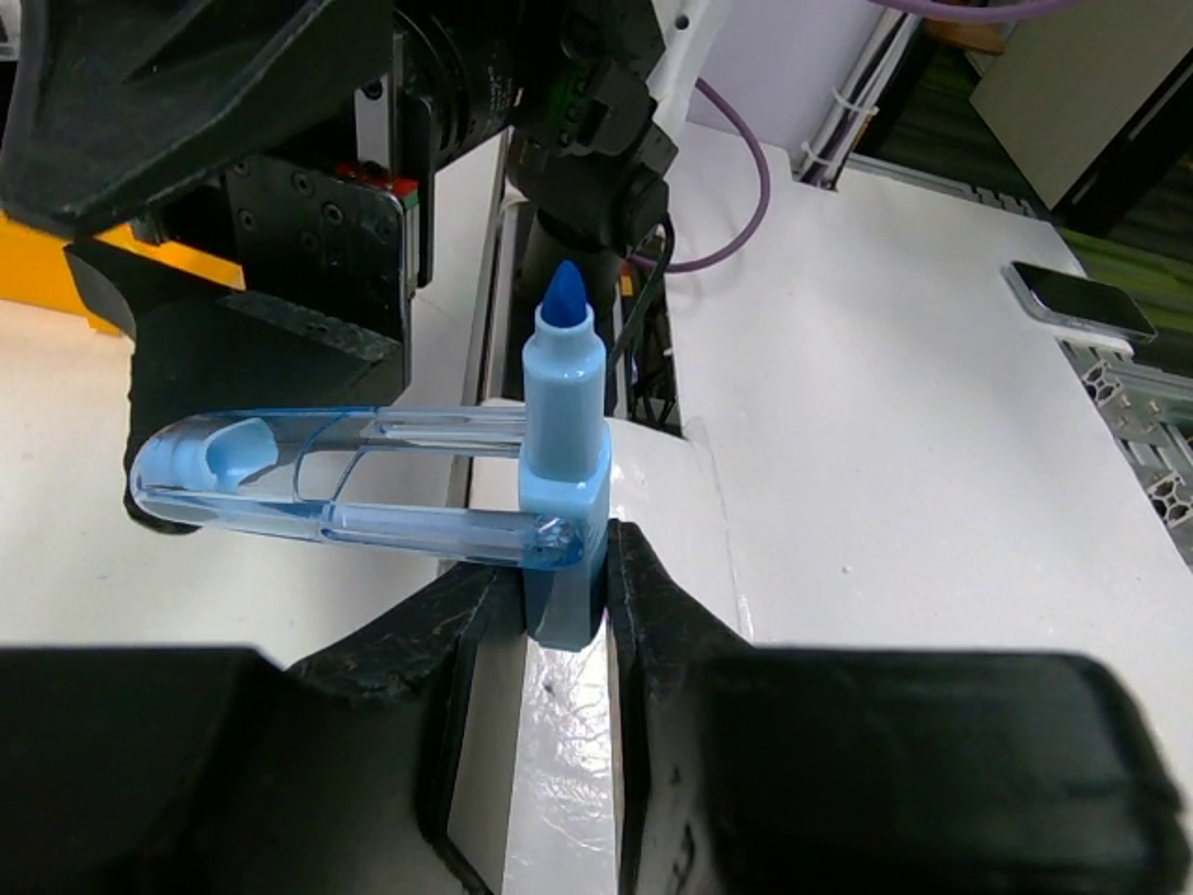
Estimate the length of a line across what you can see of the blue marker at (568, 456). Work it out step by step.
Physical span ~ 1.3 cm
Edge pixels: (520, 454), (611, 458)
Apparent span = sqrt((611 - 520)**2 + (458 - 454)**2) = 91 px
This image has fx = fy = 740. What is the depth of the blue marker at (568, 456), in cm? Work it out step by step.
Distance from the camera = focal length * physical span / apparent span = 740 * 1.3 / 91 = 10.6 cm
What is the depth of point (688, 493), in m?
0.435
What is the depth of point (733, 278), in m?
0.589
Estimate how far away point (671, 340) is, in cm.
52.7
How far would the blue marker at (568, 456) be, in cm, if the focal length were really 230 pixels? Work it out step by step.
Distance from the camera = focal length * physical span / apparent span = 230 * 1.3 / 91 = 3.3 cm
